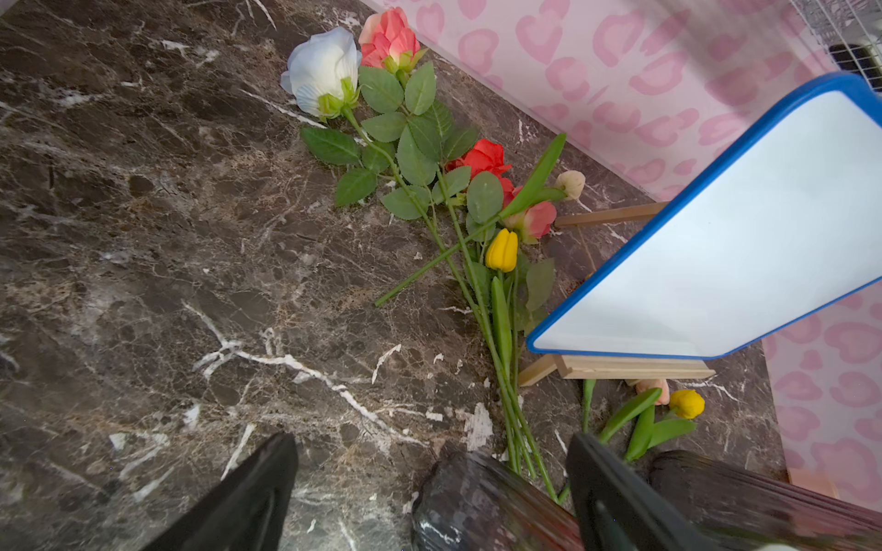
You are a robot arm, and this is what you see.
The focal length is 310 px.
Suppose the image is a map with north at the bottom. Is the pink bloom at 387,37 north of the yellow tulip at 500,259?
no

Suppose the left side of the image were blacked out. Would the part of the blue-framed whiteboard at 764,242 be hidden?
no

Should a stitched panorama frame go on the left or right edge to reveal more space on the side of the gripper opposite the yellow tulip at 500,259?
left

